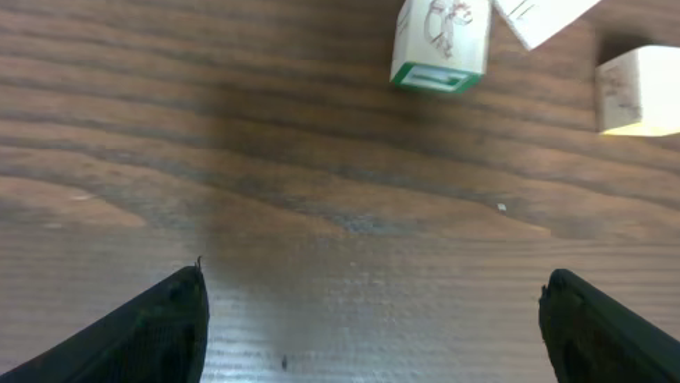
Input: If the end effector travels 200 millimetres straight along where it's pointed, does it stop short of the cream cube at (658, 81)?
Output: No.
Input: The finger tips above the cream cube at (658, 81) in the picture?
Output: No.
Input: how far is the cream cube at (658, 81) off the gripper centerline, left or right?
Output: Right 11.2 centimetres.
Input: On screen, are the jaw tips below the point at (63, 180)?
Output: Yes.
